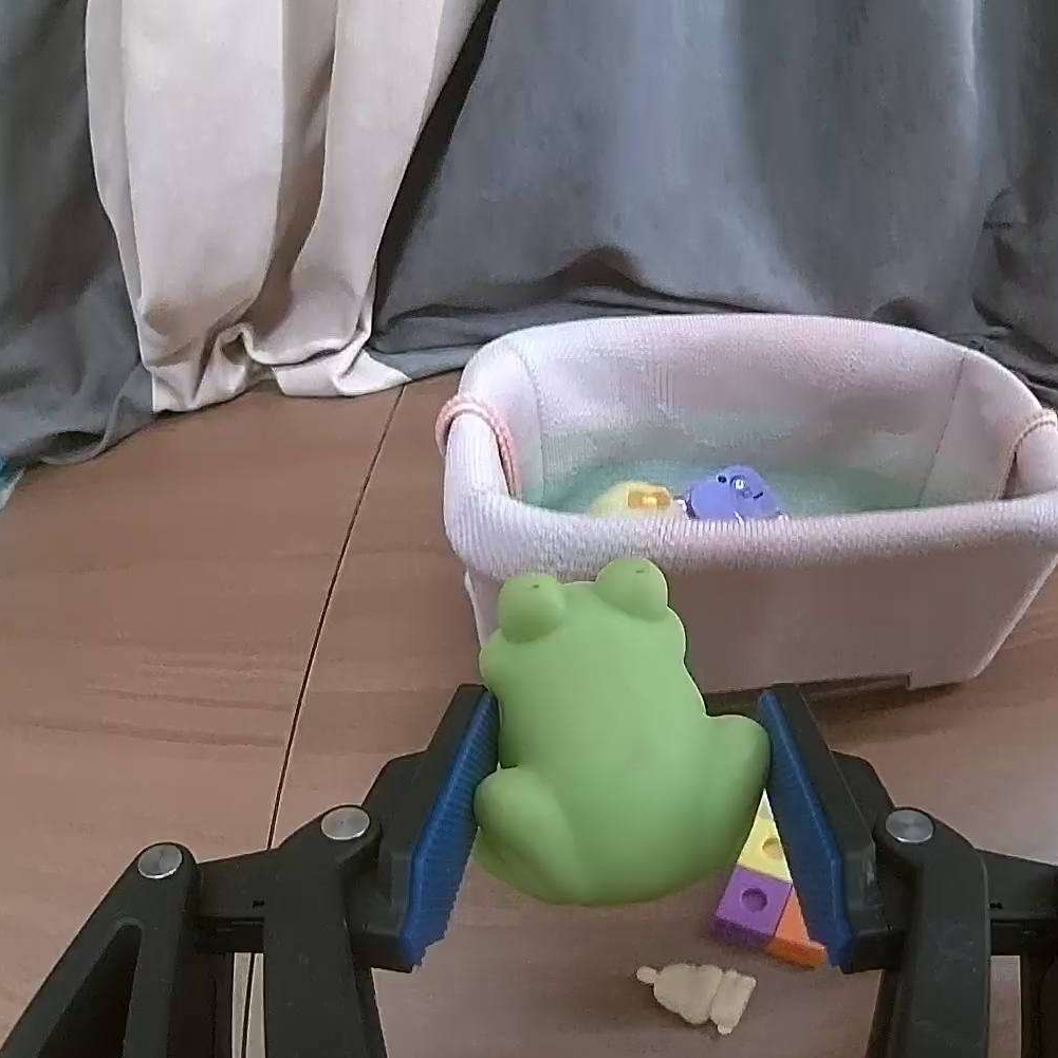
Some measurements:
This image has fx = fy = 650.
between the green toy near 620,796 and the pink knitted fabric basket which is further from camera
The pink knitted fabric basket
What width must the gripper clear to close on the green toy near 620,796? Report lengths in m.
0.045 meters
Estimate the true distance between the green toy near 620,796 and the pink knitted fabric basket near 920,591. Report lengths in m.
0.141 meters
